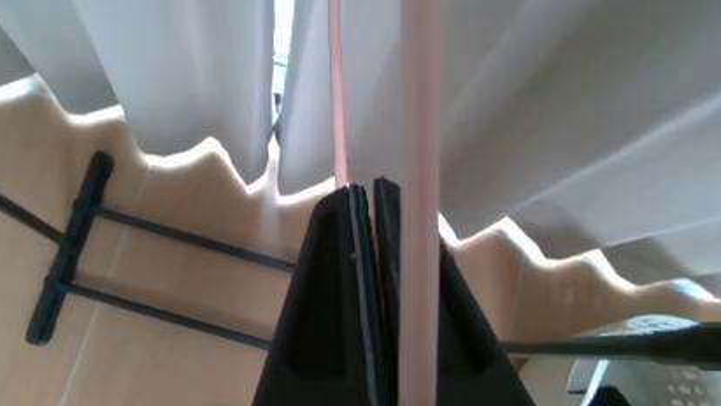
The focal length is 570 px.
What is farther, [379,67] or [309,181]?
[309,181]

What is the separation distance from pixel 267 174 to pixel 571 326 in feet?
2.48

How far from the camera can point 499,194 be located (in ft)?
3.29

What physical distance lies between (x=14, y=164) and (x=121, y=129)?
0.766ft

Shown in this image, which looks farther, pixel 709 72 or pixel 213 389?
pixel 213 389

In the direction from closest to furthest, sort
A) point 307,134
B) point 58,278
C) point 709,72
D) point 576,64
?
point 709,72 → point 576,64 → point 307,134 → point 58,278

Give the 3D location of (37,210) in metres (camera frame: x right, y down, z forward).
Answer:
(-0.676, 0.014, 1.155)

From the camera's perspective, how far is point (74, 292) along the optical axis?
3.648 feet

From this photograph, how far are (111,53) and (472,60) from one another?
50.7 centimetres

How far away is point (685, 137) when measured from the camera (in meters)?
0.78

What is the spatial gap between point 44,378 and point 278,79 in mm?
756

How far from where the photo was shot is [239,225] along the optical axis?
122.8 centimetres

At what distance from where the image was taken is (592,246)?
1149mm

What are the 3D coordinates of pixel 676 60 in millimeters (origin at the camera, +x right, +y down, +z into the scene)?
(302, -136, 574)

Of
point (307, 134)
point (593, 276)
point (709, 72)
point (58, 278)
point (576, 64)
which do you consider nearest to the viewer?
point (709, 72)

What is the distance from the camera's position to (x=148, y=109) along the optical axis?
3.308ft

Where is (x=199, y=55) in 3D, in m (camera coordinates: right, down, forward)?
(-0.248, -0.225, 0.872)

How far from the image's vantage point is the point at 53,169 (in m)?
1.19

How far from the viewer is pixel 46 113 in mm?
1221

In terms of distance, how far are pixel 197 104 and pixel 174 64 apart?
0.17 meters

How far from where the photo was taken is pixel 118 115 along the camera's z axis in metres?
1.25

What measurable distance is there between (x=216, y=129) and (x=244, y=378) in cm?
50.5

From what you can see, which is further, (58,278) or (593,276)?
(593,276)
